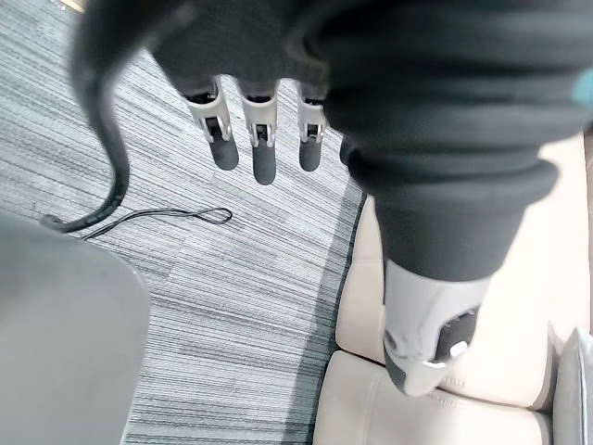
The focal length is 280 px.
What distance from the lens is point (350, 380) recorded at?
588 mm

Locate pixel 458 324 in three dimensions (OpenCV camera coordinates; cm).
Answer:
(4.3, 2.6, 7.8)

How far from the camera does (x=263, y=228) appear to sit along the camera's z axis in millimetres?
653

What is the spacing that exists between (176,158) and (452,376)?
2.036ft

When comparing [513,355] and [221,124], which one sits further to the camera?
[513,355]

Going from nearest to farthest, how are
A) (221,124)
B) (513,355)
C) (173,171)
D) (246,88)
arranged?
1. (246,88)
2. (221,124)
3. (513,355)
4. (173,171)

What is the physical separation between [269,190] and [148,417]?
49.6cm

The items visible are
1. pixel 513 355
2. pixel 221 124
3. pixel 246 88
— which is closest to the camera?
pixel 246 88

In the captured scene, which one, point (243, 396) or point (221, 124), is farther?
point (243, 396)

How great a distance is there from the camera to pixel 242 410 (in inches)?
22.78

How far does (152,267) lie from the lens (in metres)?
0.517

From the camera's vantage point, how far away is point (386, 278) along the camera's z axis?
0.084 m

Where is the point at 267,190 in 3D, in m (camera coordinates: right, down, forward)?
(-0.086, -0.095, 0.670)

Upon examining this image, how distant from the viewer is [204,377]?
54.5 centimetres

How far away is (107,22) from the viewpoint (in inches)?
2.38

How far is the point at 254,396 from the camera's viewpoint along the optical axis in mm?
596

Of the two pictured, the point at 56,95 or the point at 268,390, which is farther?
the point at 268,390

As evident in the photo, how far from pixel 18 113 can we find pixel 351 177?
0.606 metres

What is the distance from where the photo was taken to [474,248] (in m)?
0.064

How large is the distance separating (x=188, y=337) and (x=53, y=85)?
490 mm

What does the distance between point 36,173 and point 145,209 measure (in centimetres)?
15.7

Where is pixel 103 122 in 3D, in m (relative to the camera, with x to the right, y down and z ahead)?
(-0.090, -0.048, 0.127)

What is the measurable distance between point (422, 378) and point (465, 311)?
3.8cm
